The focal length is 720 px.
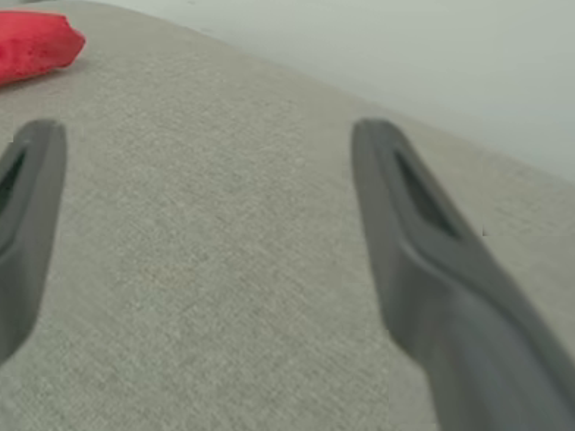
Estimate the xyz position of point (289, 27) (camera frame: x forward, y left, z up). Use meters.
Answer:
(0.741, -0.003, 0.199)

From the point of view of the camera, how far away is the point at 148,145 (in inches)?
16.59

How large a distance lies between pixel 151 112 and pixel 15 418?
234 millimetres

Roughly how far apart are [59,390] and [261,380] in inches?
3.10

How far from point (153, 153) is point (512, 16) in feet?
1.121

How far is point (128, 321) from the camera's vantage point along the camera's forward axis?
1.019ft

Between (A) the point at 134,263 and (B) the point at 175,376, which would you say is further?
(A) the point at 134,263

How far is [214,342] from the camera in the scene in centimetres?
30.8

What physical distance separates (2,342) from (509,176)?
407mm

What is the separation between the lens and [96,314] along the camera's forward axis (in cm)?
31.3

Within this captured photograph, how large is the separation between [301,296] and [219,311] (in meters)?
0.038

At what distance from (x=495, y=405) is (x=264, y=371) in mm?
231

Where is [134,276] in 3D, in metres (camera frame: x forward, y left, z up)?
(0.332, 0.071, -0.027)

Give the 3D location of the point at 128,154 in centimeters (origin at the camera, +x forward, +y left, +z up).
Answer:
(41.1, 9.3, 3.6)

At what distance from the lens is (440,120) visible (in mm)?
680

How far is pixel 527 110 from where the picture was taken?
62.5 cm

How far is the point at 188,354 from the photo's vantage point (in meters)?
0.302

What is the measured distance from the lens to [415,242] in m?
0.088

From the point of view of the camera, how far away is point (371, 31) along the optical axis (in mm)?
681
